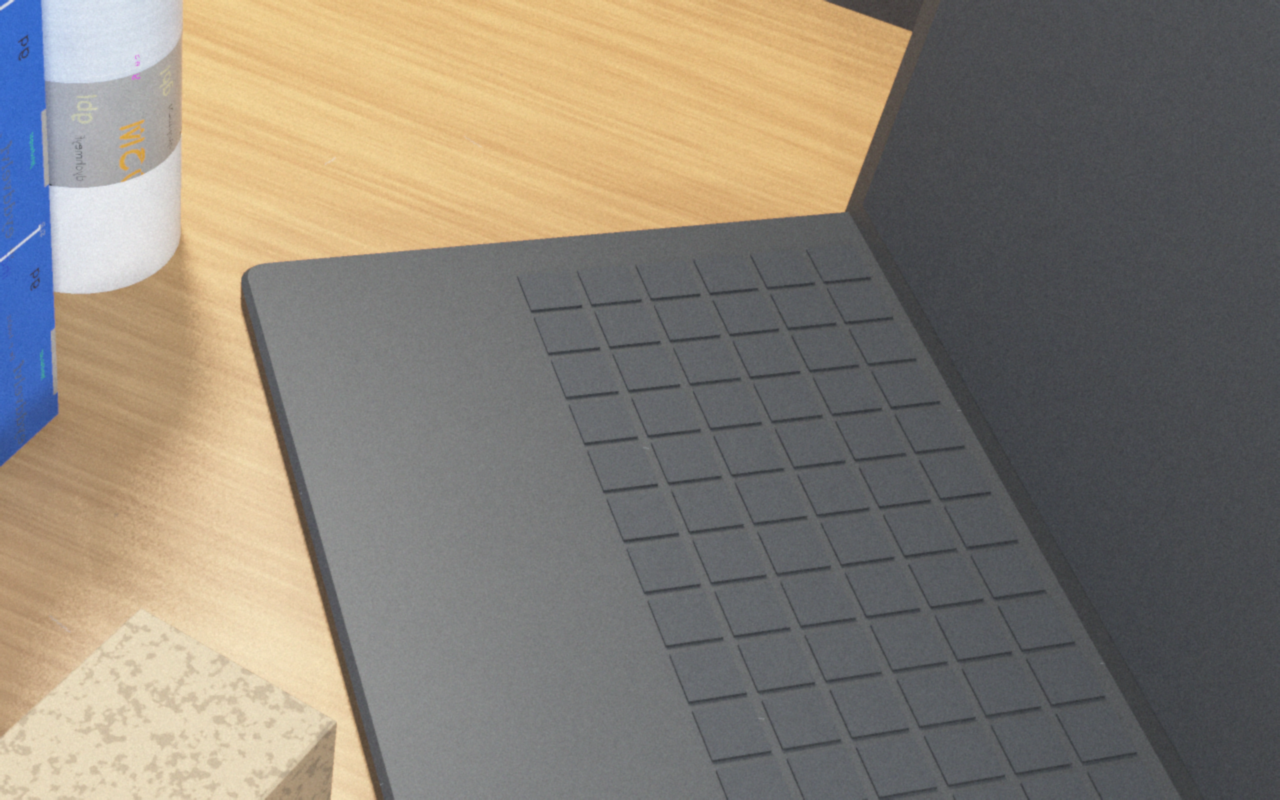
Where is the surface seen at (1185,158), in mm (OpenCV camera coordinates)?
(137, -60, 579)

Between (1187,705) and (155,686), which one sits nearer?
(155,686)

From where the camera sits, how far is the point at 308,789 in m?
0.503

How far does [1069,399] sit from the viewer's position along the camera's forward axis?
631 millimetres

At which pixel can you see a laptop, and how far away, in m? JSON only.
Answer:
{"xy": [834, 454], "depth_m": 0.663}

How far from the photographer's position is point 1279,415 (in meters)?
0.547

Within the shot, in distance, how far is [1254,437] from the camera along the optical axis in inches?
21.91

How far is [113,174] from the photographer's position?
0.661m

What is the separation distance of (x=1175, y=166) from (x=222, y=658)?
0.871 ft

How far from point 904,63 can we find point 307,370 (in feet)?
0.680

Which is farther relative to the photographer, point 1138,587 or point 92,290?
point 92,290

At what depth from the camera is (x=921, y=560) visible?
2.094ft

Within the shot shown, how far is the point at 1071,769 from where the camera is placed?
59.1cm

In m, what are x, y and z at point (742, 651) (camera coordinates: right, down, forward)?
(0.027, 0.066, 0.603)

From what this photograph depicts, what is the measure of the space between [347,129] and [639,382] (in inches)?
6.15

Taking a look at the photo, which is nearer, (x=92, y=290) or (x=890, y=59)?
(x=92, y=290)

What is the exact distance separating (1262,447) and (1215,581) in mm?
39

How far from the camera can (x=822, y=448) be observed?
2.179 ft
